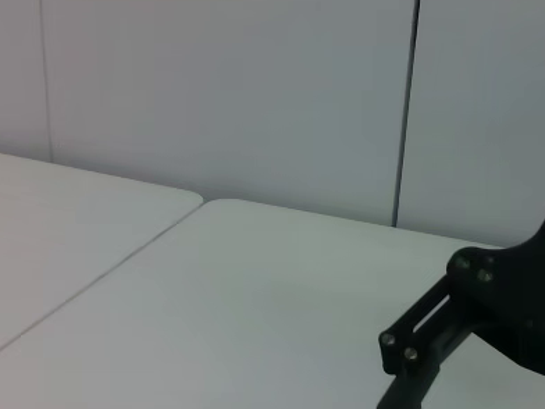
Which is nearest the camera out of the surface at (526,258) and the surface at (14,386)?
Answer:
The surface at (526,258)
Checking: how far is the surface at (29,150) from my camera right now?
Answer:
966mm
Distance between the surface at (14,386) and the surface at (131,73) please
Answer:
434mm
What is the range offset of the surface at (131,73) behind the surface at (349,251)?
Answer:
124mm
